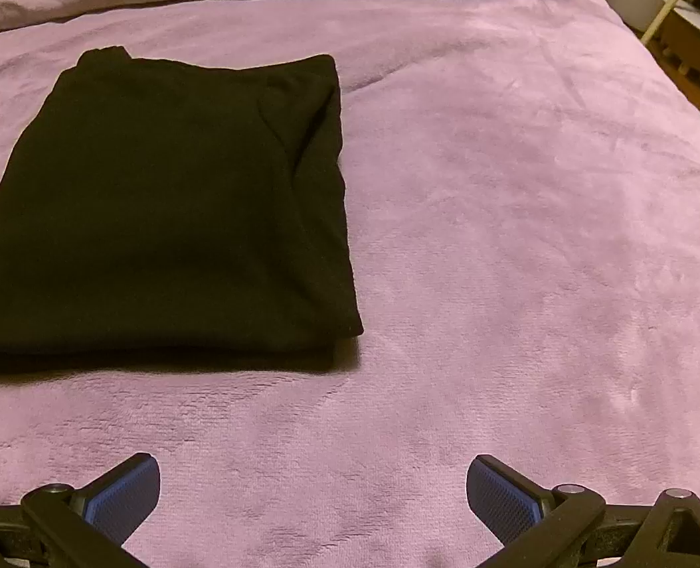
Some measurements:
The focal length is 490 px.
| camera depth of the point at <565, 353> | 9.6 in. |
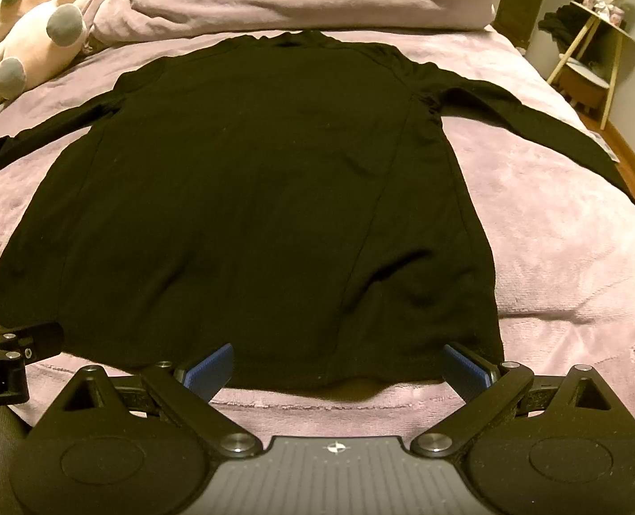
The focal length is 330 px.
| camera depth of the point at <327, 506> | 1.6 in. |
